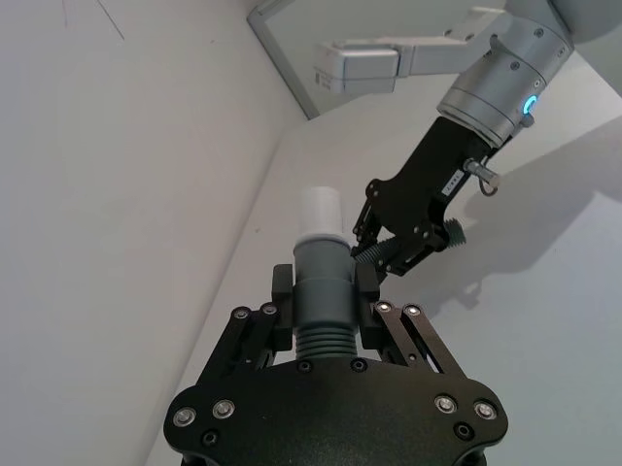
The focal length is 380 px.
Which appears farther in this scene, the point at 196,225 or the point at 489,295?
the point at 196,225

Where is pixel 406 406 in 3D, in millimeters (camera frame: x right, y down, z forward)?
(28, 51, 112)

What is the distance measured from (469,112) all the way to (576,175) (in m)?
0.160

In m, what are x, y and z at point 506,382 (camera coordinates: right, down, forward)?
(0.141, 0.106, 0.271)

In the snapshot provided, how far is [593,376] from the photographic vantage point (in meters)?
0.244

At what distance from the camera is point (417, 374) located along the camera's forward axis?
123mm

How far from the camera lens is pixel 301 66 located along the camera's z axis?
87.6 cm

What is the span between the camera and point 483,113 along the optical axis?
27.3 cm

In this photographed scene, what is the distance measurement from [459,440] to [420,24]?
0.852 m

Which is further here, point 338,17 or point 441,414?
point 338,17

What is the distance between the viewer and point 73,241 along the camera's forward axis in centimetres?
37.7

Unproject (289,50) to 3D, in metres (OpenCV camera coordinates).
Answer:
(-0.048, -0.416, 0.862)

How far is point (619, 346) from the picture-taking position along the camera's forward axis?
249 millimetres

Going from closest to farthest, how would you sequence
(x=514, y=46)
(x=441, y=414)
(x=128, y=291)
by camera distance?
1. (x=441, y=414)
2. (x=514, y=46)
3. (x=128, y=291)

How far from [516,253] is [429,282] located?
81mm

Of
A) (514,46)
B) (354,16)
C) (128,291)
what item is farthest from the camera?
(354,16)

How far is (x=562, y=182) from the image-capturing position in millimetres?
360

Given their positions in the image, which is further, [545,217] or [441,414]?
[545,217]

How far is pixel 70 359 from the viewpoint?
351 millimetres

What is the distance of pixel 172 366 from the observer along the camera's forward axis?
1.494 ft

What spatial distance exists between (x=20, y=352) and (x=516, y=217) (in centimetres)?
45.8

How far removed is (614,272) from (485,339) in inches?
4.14

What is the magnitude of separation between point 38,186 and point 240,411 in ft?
1.163
